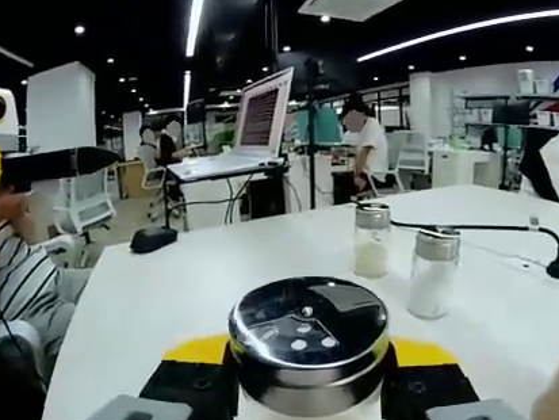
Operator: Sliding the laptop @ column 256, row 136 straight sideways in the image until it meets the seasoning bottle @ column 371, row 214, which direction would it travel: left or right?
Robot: Right
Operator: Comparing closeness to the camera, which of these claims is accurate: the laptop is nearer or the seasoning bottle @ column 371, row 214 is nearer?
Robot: The seasoning bottle is nearer
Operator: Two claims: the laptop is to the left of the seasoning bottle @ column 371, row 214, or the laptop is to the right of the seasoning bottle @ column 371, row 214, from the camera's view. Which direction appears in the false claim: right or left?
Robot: Right
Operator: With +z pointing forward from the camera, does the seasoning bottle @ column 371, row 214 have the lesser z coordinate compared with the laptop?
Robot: Yes
